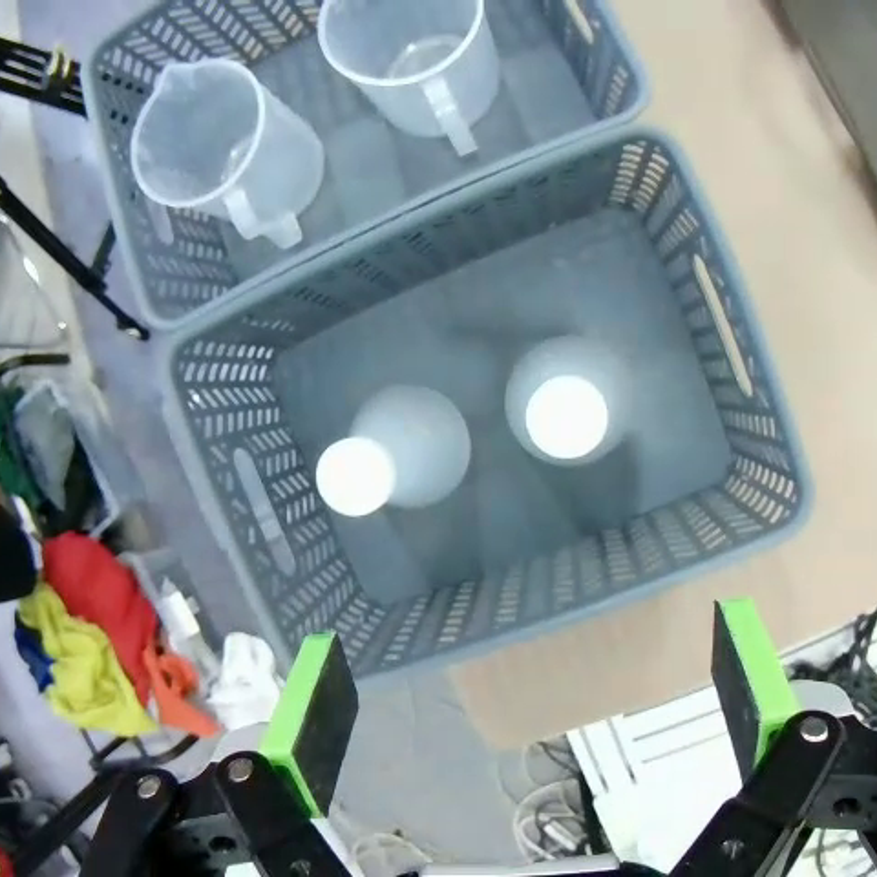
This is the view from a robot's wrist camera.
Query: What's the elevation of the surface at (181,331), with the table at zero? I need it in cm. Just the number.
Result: 13.2
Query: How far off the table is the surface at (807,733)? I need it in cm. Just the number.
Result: 36.6
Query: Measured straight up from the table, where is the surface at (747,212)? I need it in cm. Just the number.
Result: 0.0
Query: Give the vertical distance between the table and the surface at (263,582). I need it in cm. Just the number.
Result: 12.1
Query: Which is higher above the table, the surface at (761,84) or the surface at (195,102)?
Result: surface at (195,102)
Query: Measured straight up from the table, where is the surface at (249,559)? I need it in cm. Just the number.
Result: 12.3
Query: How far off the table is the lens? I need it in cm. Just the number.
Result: 45.3
